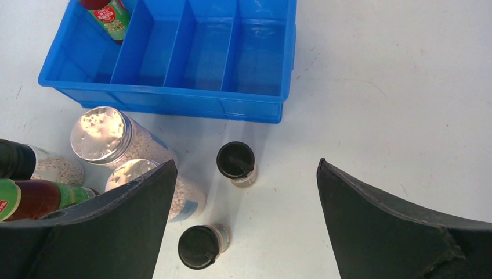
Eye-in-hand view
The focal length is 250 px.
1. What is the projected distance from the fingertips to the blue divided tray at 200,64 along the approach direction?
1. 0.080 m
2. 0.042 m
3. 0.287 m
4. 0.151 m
3.
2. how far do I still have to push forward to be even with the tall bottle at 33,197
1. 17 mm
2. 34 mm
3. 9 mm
2.
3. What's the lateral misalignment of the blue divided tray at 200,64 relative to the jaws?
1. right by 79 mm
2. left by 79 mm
2.
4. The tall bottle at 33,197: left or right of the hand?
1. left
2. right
1.
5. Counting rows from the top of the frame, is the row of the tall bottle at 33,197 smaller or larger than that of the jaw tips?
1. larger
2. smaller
1.
